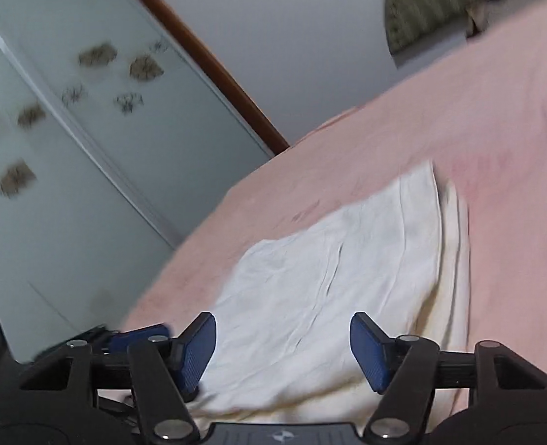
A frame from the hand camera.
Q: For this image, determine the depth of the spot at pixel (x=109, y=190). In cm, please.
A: 118.5cm
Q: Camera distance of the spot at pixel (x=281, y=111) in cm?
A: 178.0cm
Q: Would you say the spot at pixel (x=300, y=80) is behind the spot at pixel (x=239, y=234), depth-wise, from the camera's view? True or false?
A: true
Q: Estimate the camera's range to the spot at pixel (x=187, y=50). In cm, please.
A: 169.4cm
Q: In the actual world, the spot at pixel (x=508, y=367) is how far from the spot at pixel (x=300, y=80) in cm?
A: 171.0cm
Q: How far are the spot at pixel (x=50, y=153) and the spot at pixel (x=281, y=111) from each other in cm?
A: 110.9cm
